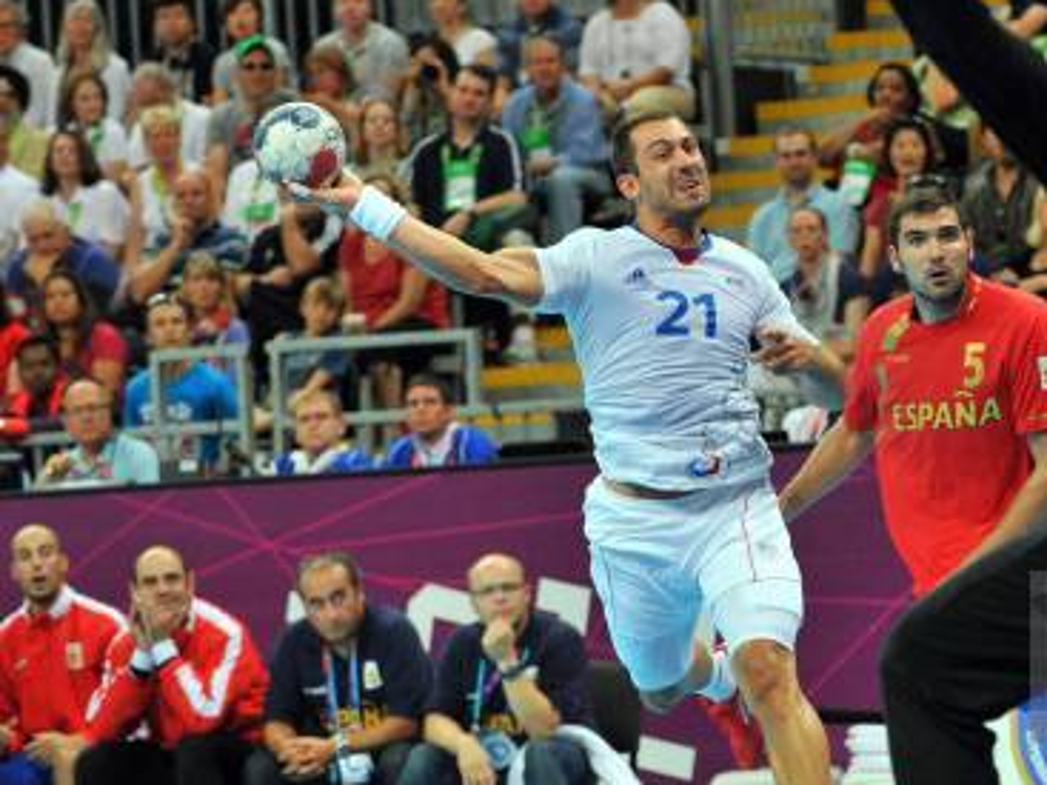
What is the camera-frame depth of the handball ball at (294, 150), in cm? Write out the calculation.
Opposite edges: (252, 145), (347, 145)
Real span parallel to the image plane ≈ 28.7 cm
Span in the image = 347 - 252 = 95 px
Focal length ≈ 3160 px
Depth = focal length × real span / span in the image = 3160 × 28.7 / 95 = 954.7 cm
